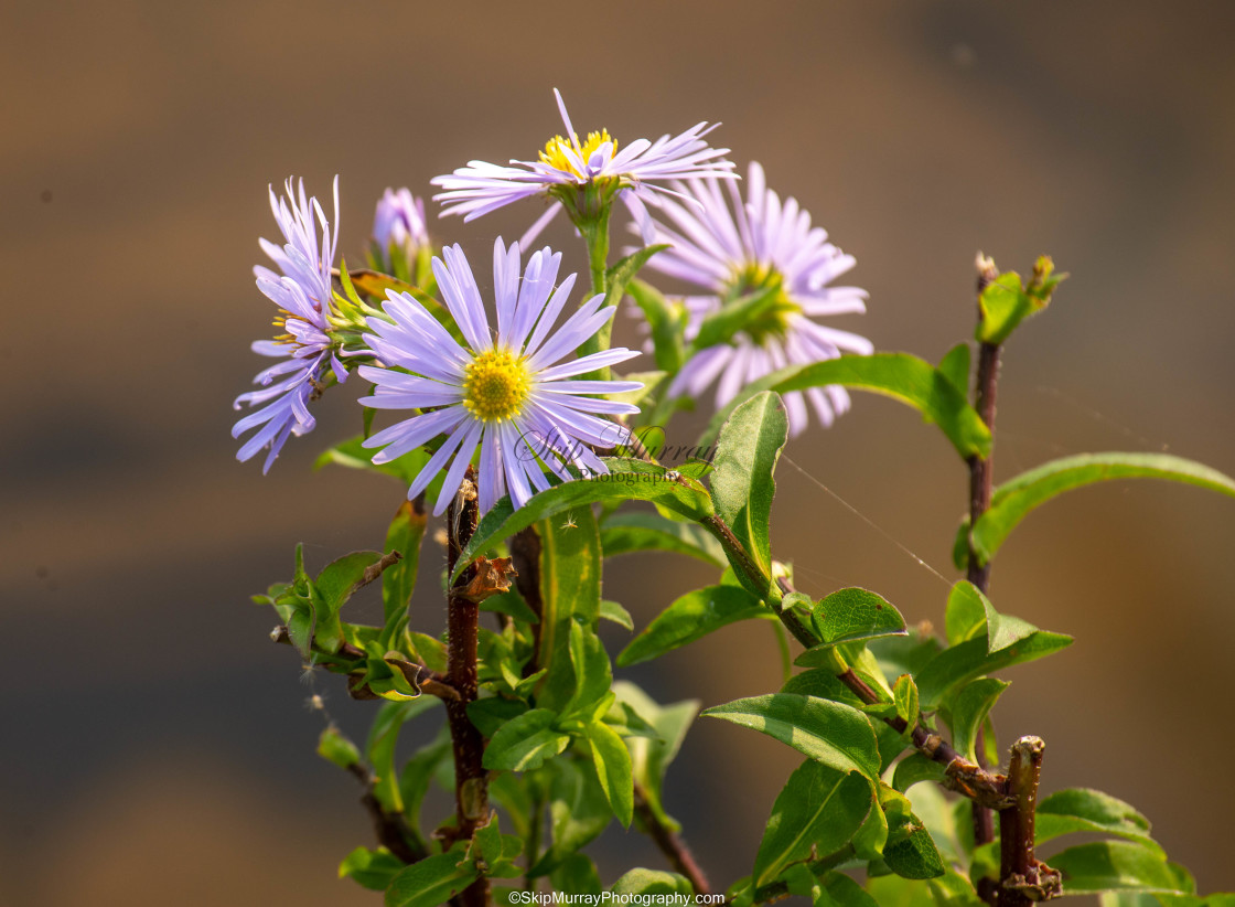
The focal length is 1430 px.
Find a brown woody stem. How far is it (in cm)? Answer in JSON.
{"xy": [669, 843], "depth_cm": 17.1}
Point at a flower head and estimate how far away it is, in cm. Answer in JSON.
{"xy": [583, 173], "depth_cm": 14.3}
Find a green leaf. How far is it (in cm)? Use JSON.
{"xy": [884, 382], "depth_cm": 15.6}
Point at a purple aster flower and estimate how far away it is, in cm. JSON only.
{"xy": [294, 322], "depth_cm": 13.3}
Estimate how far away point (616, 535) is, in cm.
16.0
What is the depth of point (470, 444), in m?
0.132
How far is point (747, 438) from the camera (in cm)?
13.1
